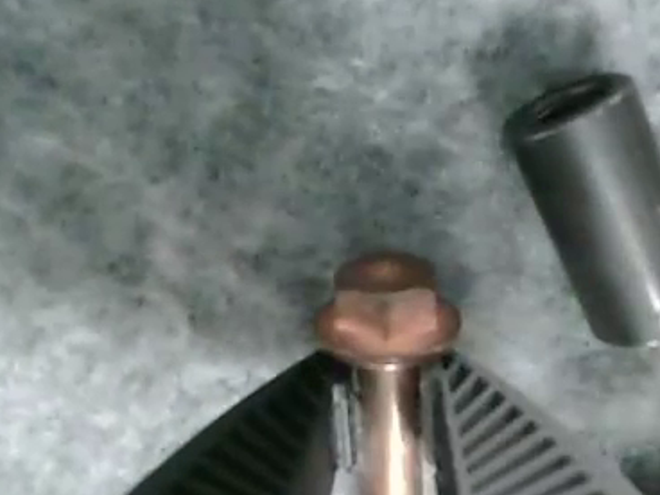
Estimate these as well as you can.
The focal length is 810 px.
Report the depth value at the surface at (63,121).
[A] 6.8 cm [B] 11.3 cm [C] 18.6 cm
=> B
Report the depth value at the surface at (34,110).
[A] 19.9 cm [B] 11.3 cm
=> B
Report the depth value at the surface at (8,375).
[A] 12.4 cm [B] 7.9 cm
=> A
